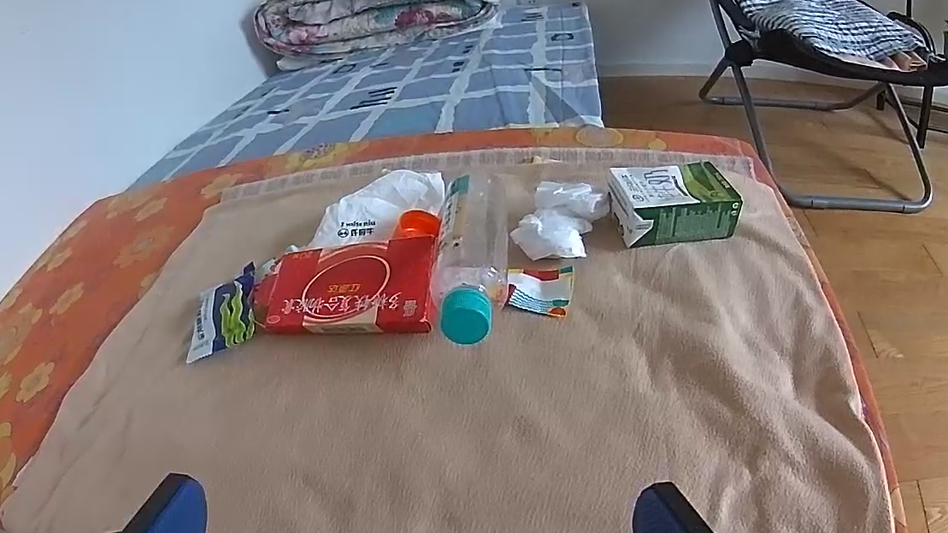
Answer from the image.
To centre the blue-green snack packet located at 218,319 in the frame, would a right or left pan of the camera help? Left.
In the image, which direction should the teal cap located at 465,315 be nudged to increase its distance from the blue-green snack packet located at 218,319, right or left? Right.
